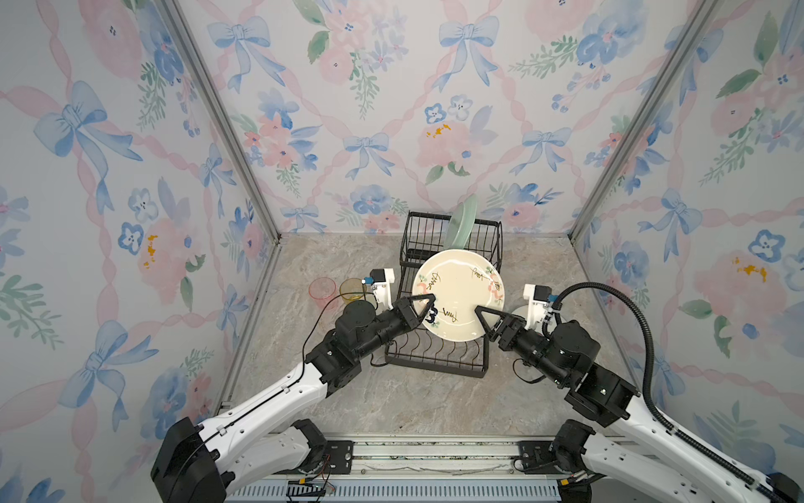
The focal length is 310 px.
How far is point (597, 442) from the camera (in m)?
0.642
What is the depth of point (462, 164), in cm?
104.0
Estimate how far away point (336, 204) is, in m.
1.154
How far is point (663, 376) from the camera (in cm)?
83.6
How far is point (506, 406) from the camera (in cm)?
83.5
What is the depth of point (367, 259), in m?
1.155
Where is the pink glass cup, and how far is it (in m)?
(318, 287), 0.966 m
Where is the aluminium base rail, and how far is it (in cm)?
(489, 470), 73.9 cm
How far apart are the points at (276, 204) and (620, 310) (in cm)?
123.6
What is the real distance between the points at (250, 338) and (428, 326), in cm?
62.8
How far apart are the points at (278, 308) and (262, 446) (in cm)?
53.0
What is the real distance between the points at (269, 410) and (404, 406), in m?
0.442
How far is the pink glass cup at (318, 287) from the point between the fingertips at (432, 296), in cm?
42.9
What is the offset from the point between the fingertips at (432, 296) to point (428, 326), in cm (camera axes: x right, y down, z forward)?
-1.0, 6.0, -3.1
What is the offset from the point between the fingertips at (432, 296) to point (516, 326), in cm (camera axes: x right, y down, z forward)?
14.9, 4.6, -10.4
